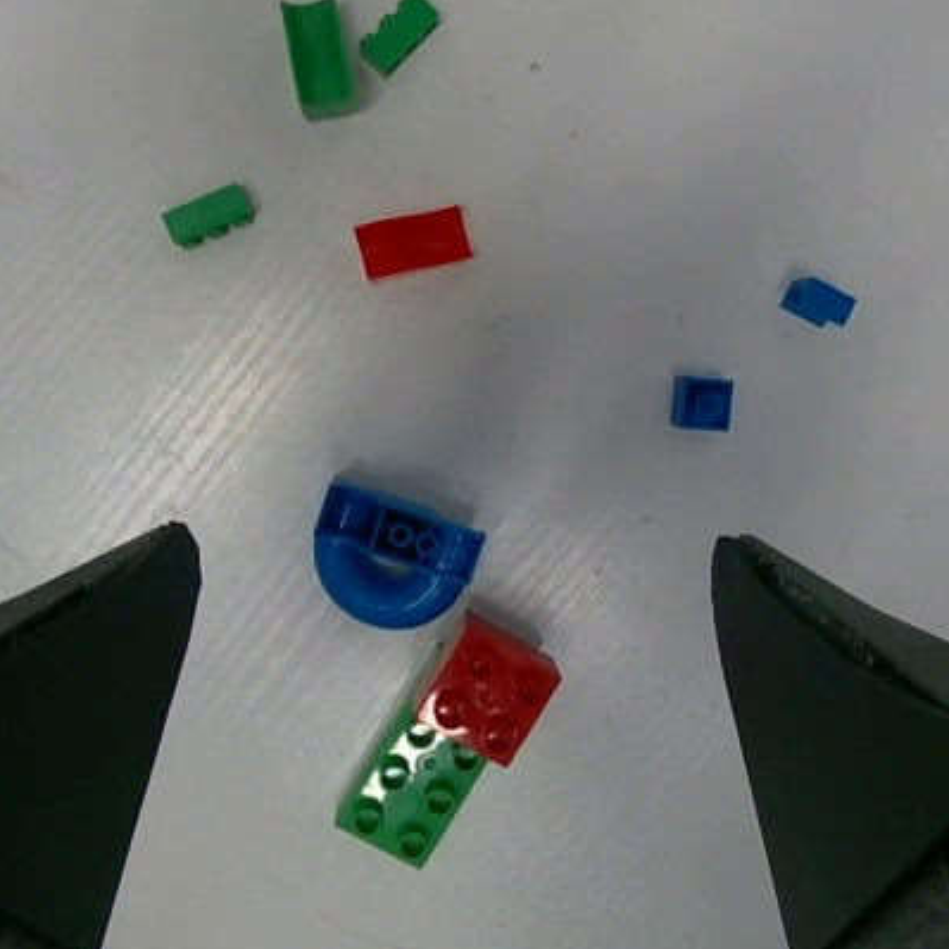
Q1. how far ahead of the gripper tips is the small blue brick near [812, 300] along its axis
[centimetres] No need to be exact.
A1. approx. 13 centimetres

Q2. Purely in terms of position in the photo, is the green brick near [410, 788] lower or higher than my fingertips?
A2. lower

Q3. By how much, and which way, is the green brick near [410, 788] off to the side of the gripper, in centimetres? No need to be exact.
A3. left: 2 centimetres

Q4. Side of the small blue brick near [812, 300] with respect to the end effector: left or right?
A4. right

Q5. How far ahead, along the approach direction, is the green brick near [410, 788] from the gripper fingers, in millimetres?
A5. approx. 17 millimetres

